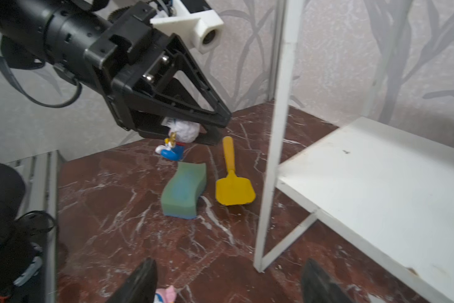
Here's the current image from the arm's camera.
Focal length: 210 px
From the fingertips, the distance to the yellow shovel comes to 31.0 cm.
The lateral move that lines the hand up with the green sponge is 7.0 cm to the left.
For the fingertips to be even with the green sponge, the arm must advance 24.6 cm.
